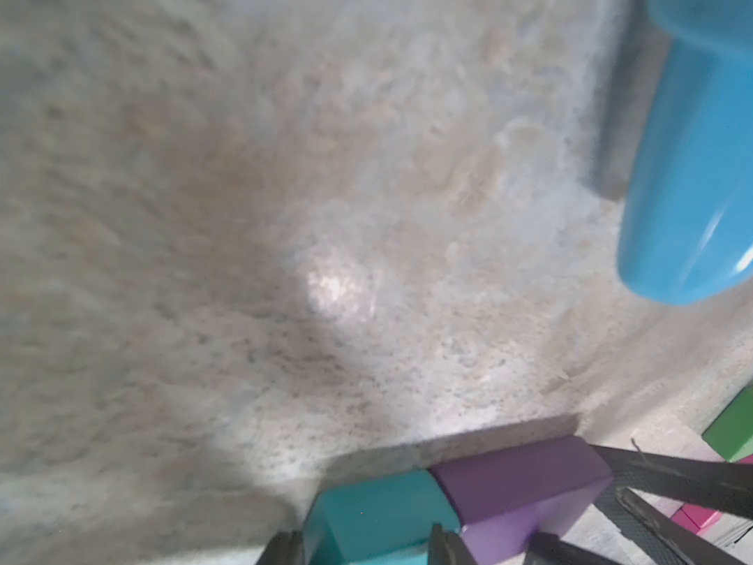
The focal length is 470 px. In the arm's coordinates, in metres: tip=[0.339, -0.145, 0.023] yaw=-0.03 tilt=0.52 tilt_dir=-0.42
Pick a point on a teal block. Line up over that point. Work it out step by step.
Teal block: at (368, 526)
Going straight down, the gripper lands at: (370, 547)
Error right in the picture ≈ 0.000 m
Error up in the picture ≈ 0.008 m
Picture right, in the arm's axes = (cos(yaw), sin(yaw)) = (cos(-0.03), sin(-0.03)) = (1.000, -0.030)
Picture up, in the arm's axes = (-sin(yaw), cos(yaw)) = (0.030, 1.000)
Move = error right × picture right + error up × picture up = 0.000 × (1.000, -0.030) + 0.008 × (0.030, 1.000) = (0.000, 0.008) m
Goal = tip + move = (0.339, -0.145) + (0.000, 0.008) = (0.339, -0.137) m
Distance to move = √(0.000² + 0.008²) = 0.008 m
Already lined up (within 0.02 m)? 0.008 < 0.02, so yes
